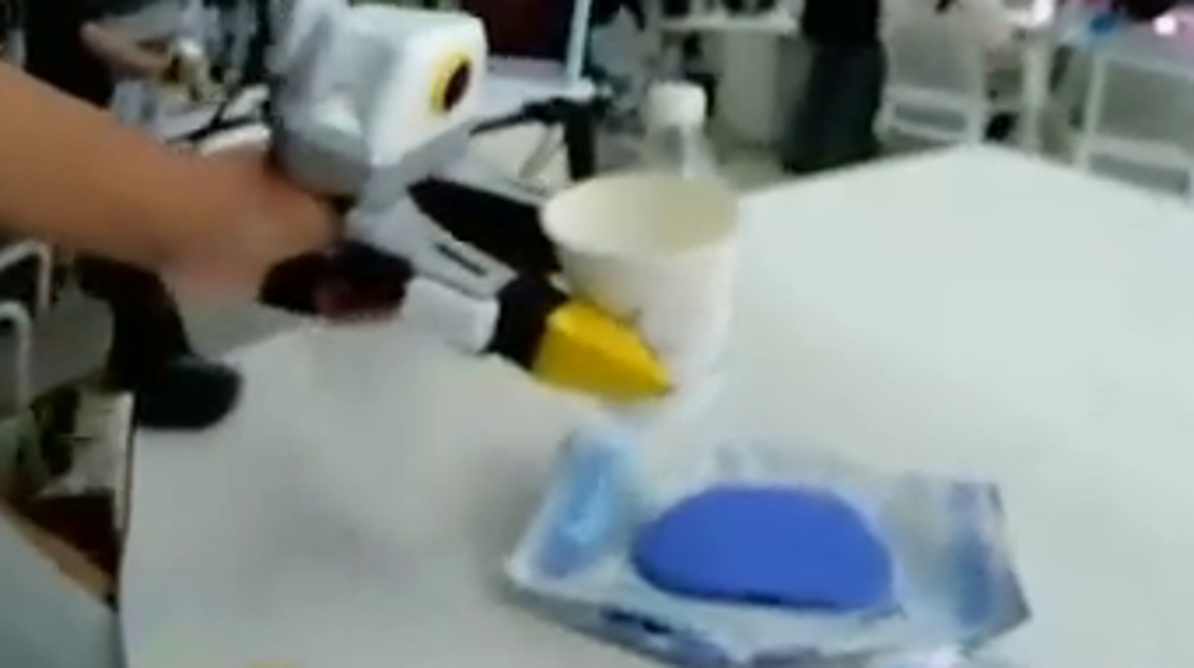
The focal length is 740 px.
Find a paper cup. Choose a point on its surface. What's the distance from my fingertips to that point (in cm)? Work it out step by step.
Where the fingertips would meet: pixel (769, 666), depth ≈ 12.8 cm
Paper cup: pixel (625, 229), depth ≈ 27.3 cm
Forward = object depth − fingertip depth = 27.3 − 12.8 = 14.5 cm
Right of the fingertips ≈ -4.2 cm
Down from the fingertips ≈ -10.6 cm
Distance = √(forward² + right² + down²) = √(14.5² + (-4.2)² + (-10.6)²) = 18.4 cm
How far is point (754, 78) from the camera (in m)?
4.12
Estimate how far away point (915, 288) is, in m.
0.59
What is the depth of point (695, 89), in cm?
41.0
